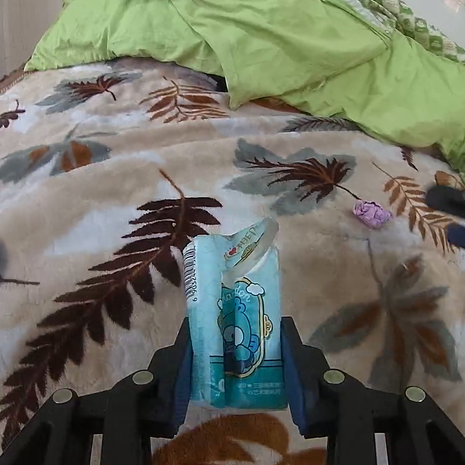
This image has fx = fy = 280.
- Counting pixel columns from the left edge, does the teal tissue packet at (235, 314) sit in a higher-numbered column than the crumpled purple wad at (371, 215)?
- no
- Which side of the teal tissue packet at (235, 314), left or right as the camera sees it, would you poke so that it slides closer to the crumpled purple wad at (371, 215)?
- left
